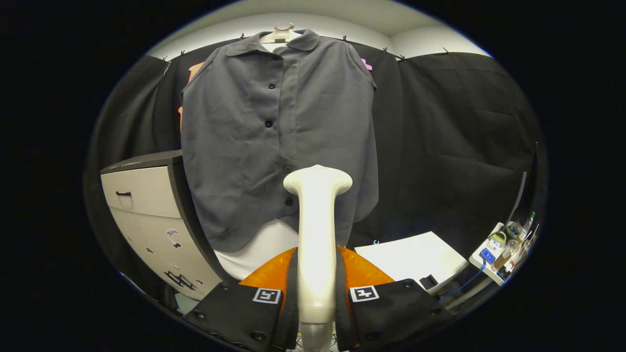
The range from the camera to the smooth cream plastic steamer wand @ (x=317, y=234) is 0.122 meters.
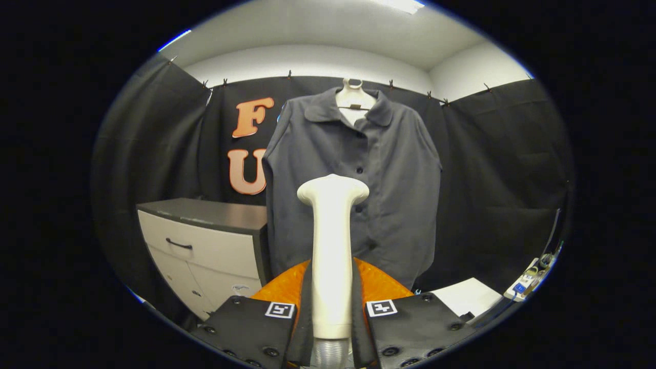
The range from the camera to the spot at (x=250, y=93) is 1.010 meters.
